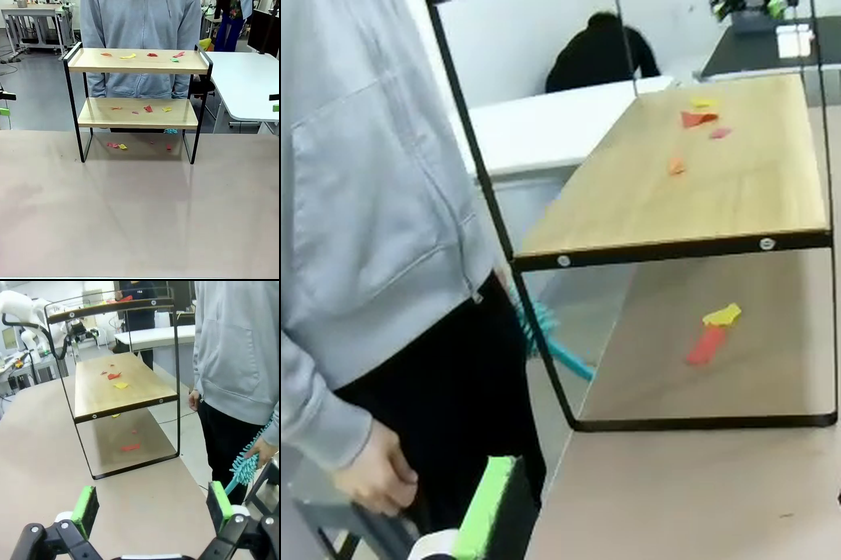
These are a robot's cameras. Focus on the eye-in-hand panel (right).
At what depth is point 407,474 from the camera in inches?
24.31

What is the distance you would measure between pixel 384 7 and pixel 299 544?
154.3 cm

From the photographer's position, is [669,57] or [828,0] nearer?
[828,0]

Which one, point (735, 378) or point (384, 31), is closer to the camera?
point (735, 378)

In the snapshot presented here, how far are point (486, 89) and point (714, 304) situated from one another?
1.872 metres

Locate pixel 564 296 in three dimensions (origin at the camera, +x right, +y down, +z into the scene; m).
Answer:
(0.014, 0.065, 2.264)

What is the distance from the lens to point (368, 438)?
0.577m

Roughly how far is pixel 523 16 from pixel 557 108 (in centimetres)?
128.1

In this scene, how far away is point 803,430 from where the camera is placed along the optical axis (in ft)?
1.247

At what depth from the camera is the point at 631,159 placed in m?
0.478

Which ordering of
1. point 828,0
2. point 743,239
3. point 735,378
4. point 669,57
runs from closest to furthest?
1. point 743,239
2. point 735,378
3. point 828,0
4. point 669,57

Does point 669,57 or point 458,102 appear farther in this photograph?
point 669,57

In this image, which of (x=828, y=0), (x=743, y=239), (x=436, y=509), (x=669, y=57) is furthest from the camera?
(x=669, y=57)

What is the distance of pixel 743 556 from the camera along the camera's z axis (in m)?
0.311

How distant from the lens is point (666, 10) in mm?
3122

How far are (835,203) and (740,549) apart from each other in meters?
0.484

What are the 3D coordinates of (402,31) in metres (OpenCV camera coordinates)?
(-0.182, -0.273, 0.592)

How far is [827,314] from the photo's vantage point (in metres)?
0.482

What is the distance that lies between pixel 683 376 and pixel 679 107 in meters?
0.283

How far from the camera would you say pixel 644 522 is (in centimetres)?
35.8

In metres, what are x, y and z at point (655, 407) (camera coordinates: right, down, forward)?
(0.074, 0.102, 0.450)

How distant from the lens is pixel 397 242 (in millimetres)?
588

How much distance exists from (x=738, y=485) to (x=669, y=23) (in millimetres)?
3281
